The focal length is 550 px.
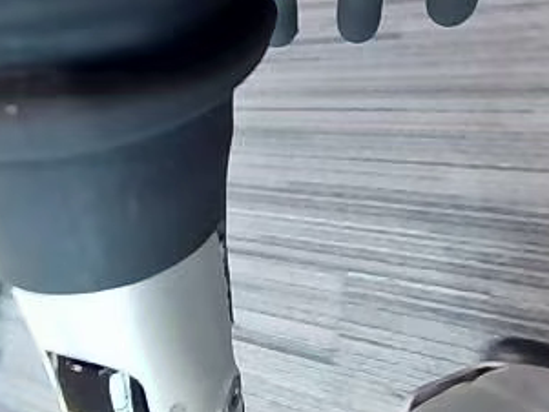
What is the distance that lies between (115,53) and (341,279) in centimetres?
58.9

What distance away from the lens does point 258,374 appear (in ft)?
2.187

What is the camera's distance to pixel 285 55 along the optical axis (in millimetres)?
713

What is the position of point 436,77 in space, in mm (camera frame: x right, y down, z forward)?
(184, -145, 609)

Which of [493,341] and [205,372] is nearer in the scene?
[205,372]

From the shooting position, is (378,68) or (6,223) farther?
(378,68)

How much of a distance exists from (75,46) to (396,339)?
580mm

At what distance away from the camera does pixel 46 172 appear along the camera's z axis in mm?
61

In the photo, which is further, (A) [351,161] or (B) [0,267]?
(A) [351,161]

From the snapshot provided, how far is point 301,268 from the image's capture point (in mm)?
656

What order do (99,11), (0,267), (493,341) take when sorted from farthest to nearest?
(493,341) > (0,267) > (99,11)

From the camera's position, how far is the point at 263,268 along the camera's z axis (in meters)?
0.680

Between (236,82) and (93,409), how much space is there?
52 millimetres

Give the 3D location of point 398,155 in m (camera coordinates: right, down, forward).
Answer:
(0.140, -0.057, 0.617)

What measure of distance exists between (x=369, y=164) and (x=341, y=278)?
131 mm

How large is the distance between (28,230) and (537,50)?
0.604 metres

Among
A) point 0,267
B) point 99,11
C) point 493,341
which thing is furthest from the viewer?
point 493,341

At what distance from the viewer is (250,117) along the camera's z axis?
0.725m

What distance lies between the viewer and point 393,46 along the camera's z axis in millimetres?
640

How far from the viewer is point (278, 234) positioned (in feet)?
2.220

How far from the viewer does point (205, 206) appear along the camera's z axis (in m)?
0.075

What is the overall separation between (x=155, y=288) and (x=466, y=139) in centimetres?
56.0

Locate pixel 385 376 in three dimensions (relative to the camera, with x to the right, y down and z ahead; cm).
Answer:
(11.5, 17.4, 59.7)
